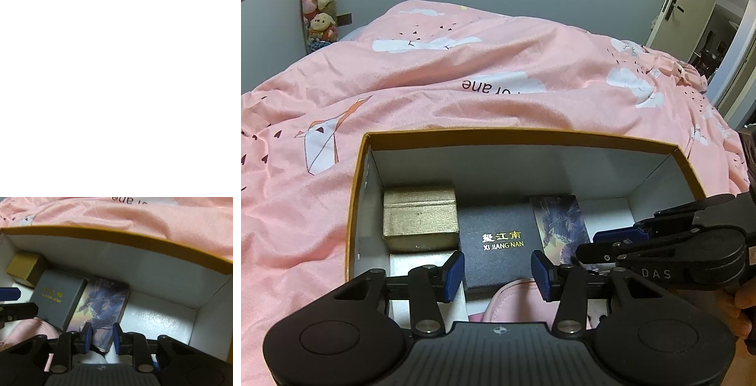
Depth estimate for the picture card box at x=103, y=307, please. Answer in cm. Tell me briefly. Around 18.2 cm.
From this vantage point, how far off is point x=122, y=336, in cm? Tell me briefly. About 10.6 cm.
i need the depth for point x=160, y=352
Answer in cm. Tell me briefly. About 8.0 cm from the camera.
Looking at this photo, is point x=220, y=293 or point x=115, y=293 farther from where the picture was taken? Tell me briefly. Point x=115, y=293, I'd say.
